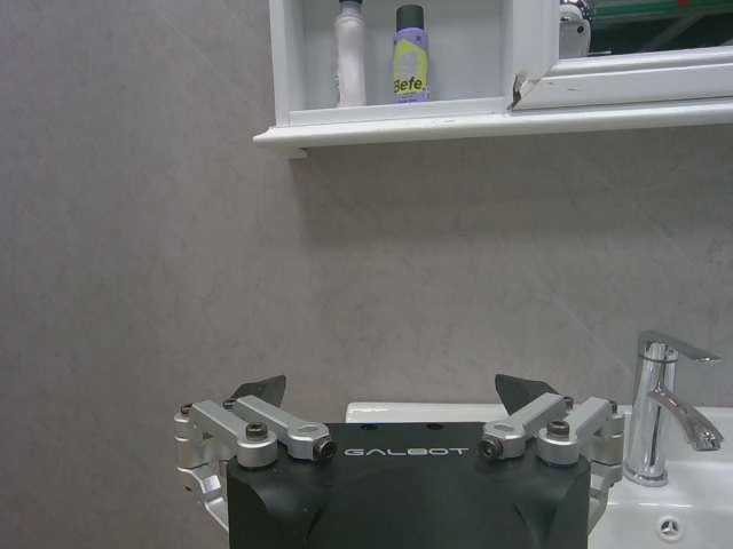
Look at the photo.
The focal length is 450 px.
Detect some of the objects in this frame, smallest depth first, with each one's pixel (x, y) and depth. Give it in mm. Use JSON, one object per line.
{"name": "white sink", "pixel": [695, 508], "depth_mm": 526}
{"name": "chrome faucet", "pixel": [659, 353], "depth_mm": 527}
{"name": "purple bottle", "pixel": [411, 71], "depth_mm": 542}
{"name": "white bottle", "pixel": [349, 25], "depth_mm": 555}
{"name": "white wall cabinet", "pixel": [496, 66], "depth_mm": 595}

